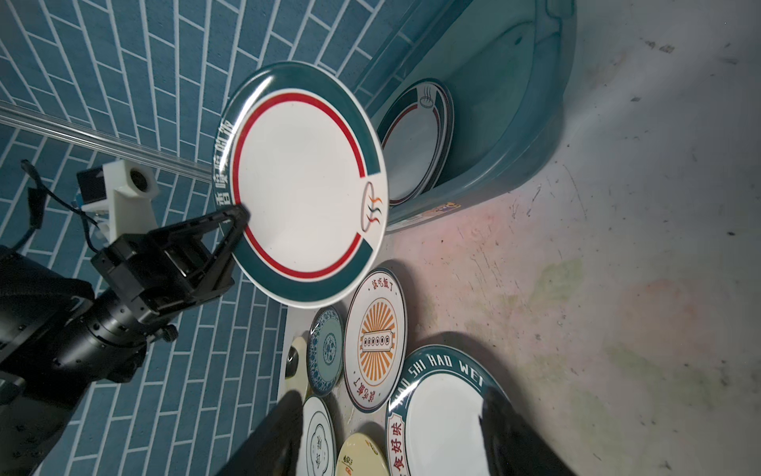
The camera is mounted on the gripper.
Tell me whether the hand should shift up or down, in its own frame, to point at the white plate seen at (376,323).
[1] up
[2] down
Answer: [2]
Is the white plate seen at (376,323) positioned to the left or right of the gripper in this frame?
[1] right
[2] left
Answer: [2]
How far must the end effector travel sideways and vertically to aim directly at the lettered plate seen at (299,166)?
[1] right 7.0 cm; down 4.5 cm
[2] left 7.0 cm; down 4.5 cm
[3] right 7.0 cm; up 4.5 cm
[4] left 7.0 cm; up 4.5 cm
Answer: [4]
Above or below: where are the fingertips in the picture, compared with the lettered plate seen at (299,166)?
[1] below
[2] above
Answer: [1]
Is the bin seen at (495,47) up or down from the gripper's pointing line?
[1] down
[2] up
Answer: [2]
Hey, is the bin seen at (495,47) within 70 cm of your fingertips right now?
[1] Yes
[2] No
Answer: [1]
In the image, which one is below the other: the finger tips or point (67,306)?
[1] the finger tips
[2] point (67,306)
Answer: [1]
